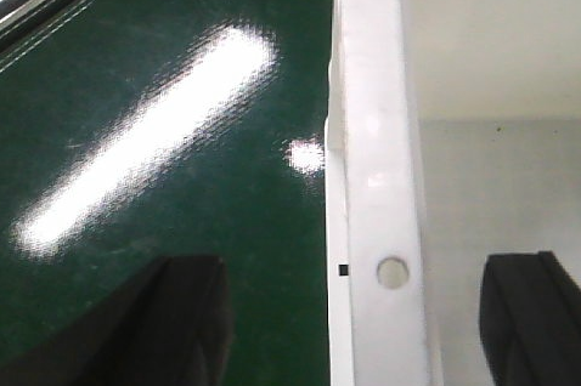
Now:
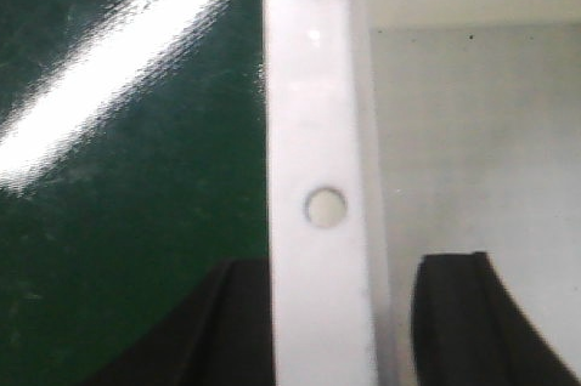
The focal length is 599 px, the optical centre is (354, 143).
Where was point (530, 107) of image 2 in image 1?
[554, 195]
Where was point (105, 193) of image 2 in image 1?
hidden
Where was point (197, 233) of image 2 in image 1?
[243, 305]
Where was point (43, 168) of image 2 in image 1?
[106, 239]
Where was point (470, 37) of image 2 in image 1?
[498, 129]
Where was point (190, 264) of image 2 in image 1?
[235, 334]
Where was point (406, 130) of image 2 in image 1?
[438, 213]
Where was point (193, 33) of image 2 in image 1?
[247, 120]
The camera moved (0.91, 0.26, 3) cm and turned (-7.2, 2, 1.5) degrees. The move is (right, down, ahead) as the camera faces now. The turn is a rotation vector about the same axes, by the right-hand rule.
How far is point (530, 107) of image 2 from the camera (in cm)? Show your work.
Match in image 1: (554, 195)
Lens distortion: small
Without the rotation = (554, 195) rotated by (7.2, -2, -1.5) degrees = (531, 115)
Shift in y = 115 - 107 = 8 px, too small to triangulate
Estimated depth ~ 31.6 cm
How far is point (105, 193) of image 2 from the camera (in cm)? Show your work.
Match in image 1: hidden, so can't triangulate
Estimated depth ~ 30.4 cm
